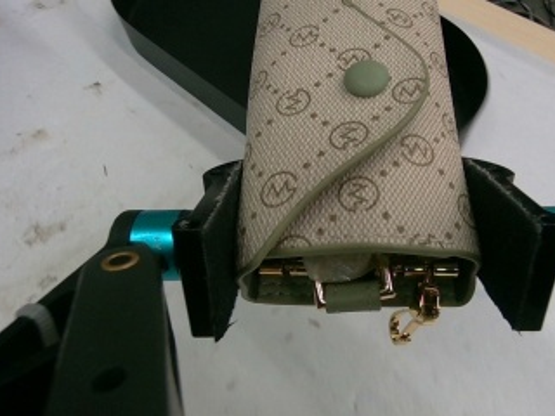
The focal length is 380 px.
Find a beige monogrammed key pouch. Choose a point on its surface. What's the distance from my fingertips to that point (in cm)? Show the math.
Where the fingertips would meet: at (353, 229), depth ≈ 11.2 cm
Beige monogrammed key pouch: at (356, 191), depth ≈ 8.8 cm
Ahead = object depth − fingertip depth = 8.8 − 11.2 = -2.4 cm
Right of the fingertips ≈ -0.1 cm
Down from the fingertips ≈ -1.0 cm
Total distance = √(ahead² + right² + down²) = √((-2.4)² + (-0.1)² + (-1.0)²) = 2.6 cm
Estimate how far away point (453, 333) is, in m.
0.182
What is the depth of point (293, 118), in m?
0.097
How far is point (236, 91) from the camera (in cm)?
26.3
